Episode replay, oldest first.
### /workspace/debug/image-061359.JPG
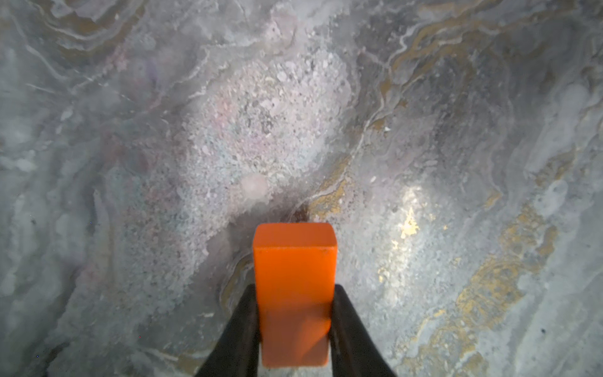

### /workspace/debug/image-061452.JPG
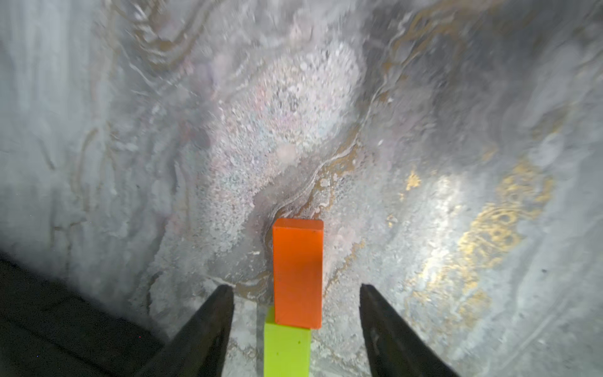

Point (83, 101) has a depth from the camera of 13.9cm.
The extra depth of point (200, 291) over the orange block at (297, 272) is 2.8cm.
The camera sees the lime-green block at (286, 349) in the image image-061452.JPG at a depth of 13.6cm.
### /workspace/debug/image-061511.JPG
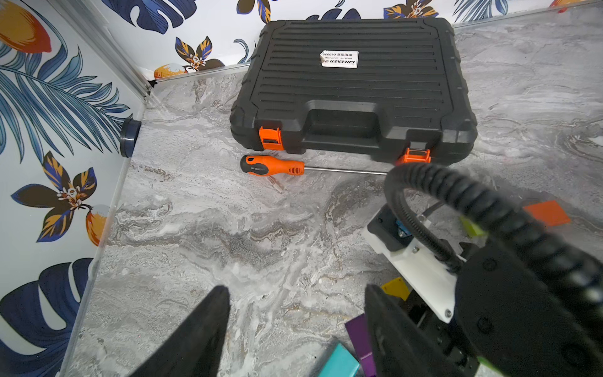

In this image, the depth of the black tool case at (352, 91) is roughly 33.5cm.
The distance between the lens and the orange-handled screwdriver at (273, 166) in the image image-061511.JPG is 35.4cm.
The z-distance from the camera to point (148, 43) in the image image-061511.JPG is 49.4cm.
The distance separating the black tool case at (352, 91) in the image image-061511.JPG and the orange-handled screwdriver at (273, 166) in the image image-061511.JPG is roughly 17.0cm.
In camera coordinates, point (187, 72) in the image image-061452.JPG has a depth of 12.6cm.
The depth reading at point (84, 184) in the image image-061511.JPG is 39.0cm.
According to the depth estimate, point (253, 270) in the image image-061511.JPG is 30.9cm from the camera.
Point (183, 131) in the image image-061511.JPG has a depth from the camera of 44.8cm.
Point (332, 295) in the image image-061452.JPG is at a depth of 13.8cm.
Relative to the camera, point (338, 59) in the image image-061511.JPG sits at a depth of 37.3cm.
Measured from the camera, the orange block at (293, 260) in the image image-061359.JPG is 7.2cm away.
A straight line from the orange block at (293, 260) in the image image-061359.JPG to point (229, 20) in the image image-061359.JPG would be 9.1cm long.
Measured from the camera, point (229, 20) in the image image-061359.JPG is 8.5cm away.
